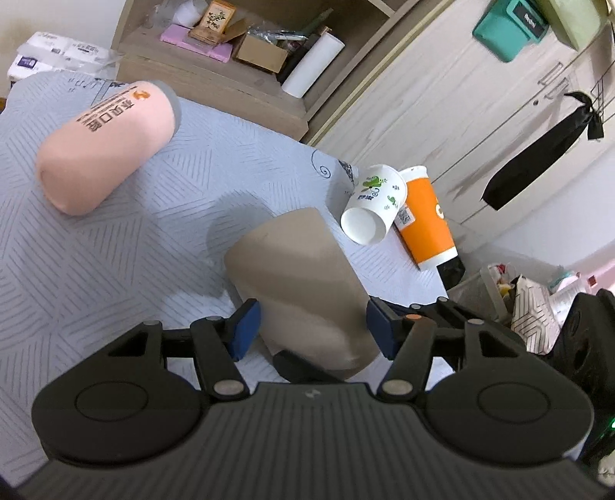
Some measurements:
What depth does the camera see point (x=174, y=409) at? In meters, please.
0.049 m
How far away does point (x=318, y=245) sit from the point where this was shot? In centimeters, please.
16.9 cm
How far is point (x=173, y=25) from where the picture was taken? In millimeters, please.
494 mm
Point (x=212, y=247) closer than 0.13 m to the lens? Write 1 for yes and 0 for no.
0
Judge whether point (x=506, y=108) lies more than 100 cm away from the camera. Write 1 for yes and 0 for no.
0
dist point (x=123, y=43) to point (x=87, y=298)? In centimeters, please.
57.1 cm
